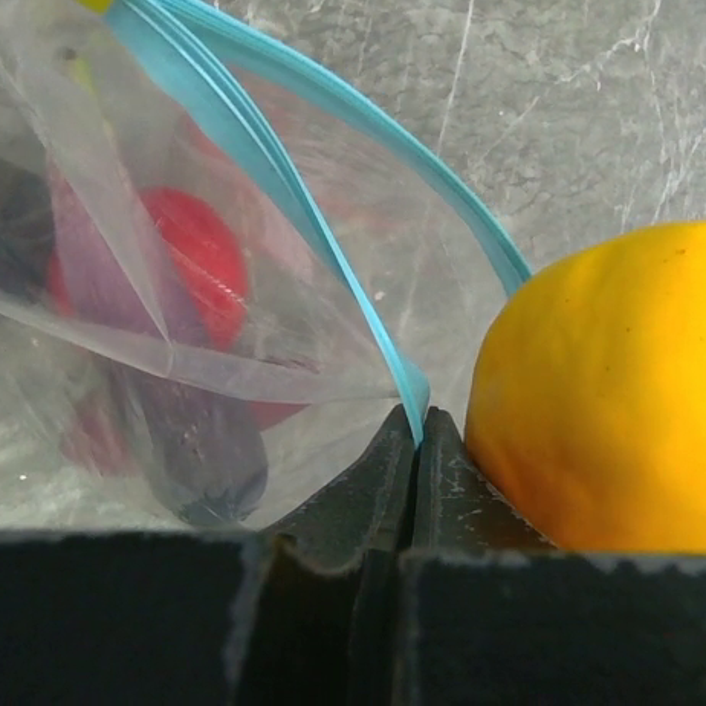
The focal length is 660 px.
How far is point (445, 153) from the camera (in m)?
0.45
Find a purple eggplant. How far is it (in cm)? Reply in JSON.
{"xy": [167, 408], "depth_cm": 29.6}
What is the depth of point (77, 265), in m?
0.28
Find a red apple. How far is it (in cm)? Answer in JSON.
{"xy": [193, 265], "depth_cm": 27.2}
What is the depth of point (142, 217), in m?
0.27
